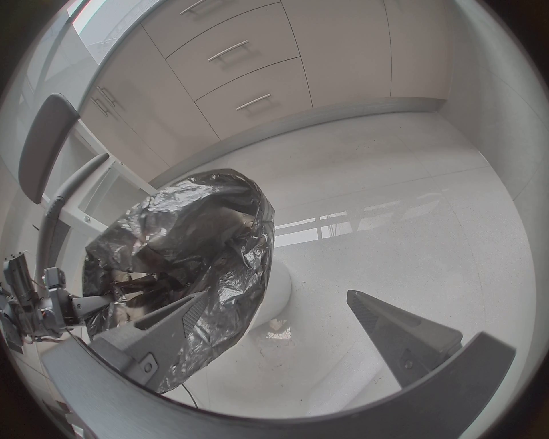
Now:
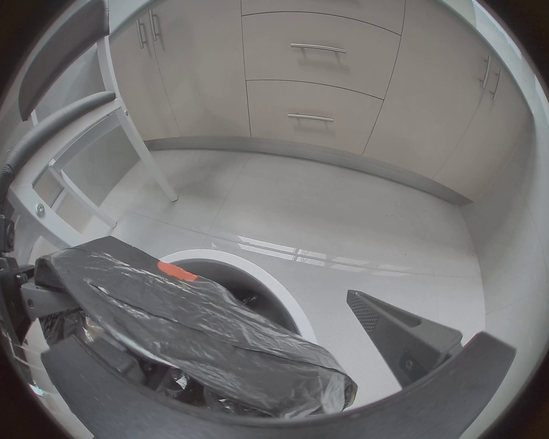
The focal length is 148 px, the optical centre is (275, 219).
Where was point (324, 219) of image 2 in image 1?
[301, 172]
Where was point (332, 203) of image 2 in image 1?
[304, 158]
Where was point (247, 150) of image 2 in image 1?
[224, 153]
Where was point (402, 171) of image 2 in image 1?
[359, 103]
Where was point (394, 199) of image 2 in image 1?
[362, 131]
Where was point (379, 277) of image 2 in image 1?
[368, 197]
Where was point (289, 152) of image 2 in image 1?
[257, 137]
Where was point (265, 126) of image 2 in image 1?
[226, 127]
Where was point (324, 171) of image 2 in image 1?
[291, 138]
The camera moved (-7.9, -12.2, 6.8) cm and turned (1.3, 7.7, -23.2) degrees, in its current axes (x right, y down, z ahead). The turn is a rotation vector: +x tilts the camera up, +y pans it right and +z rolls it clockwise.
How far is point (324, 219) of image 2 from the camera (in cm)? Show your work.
In image 1: (301, 172)
Lens distortion: small
With the camera's turn undone = (301, 172) rotated by (-1.3, -7.7, 23.2) degrees = (296, 186)
Shift in y = 186 - 219 = -33 px
Pixels from centre = 186 - 219 = -33 px
Depth = (focal length * move down - pixels from centre * move ahead) / shift = (148 * (-12.2) - (-33) * 6.8) / (-33) = (-1805.6 - (-224.4)) / (-33) = -1581.2 / (-33) = 47.9 cm
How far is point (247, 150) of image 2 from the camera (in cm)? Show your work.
In image 1: (224, 153)
Lens distortion: too large to triangulate
Depth by eye ≈ 69.4 cm
